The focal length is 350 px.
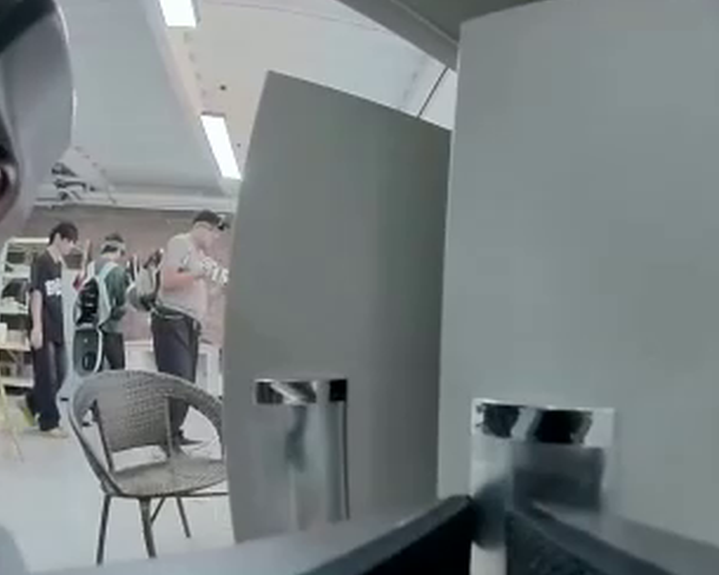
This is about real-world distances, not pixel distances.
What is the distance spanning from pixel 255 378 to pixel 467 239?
10.6cm

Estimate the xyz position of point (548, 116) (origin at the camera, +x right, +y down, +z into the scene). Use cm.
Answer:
(6.3, -6.4, 11.1)

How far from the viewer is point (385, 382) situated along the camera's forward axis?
6.82 inches

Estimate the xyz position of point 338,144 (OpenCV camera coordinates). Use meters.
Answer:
(-0.013, -0.070, 0.181)

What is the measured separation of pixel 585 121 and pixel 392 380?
14.1 cm

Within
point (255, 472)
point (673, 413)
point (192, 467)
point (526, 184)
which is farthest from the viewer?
point (192, 467)

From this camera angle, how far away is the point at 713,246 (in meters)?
0.07

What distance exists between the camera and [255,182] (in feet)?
0.55

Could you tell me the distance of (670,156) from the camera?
82mm

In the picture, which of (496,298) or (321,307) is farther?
(321,307)

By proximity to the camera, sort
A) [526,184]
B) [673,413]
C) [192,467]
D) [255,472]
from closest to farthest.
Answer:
[673,413]
[526,184]
[255,472]
[192,467]

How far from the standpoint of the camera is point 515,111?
11.8cm

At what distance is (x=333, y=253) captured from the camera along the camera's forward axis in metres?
0.17

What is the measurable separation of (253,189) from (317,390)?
93mm

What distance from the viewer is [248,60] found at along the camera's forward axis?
9.092 feet

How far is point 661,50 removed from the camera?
8.6cm

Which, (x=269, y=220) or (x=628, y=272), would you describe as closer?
(x=628, y=272)

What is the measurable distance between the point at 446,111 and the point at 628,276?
9.790ft

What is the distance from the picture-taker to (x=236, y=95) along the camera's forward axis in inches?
126.51

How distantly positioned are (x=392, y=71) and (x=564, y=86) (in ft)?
10.15

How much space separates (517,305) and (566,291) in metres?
0.02

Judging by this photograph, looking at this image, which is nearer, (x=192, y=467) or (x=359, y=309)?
(x=359, y=309)

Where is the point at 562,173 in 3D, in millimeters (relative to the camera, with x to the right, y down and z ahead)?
(65, -41, 106)
